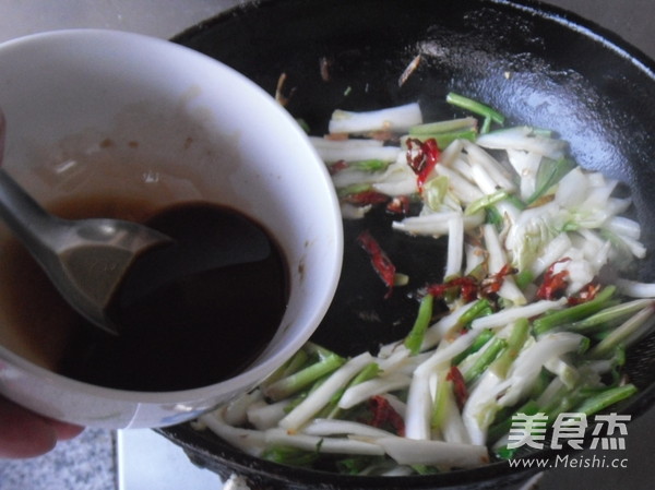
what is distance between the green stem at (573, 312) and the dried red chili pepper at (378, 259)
Estimated: 11.6 cm.
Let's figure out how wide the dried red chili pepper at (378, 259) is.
Close to 1.0 cm.
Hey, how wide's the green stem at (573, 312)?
About 0.8 cm across.
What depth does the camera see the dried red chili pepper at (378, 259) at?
Around 64.8 cm.
